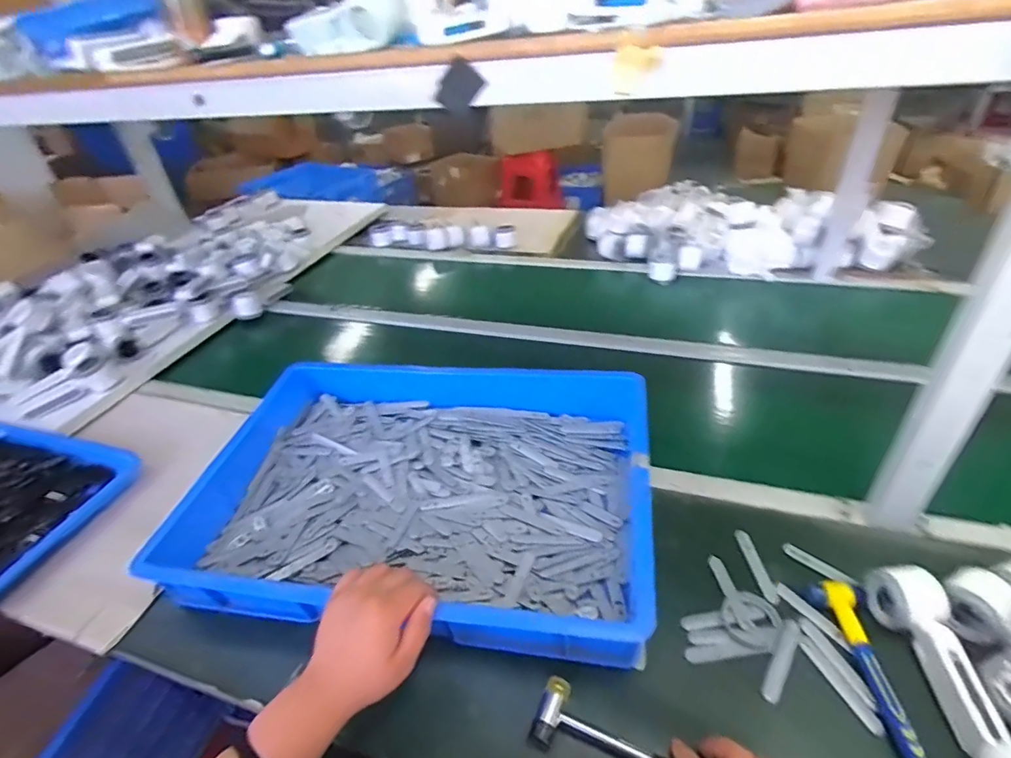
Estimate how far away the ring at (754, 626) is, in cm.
57.2
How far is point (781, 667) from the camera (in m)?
0.538
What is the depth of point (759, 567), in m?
0.623
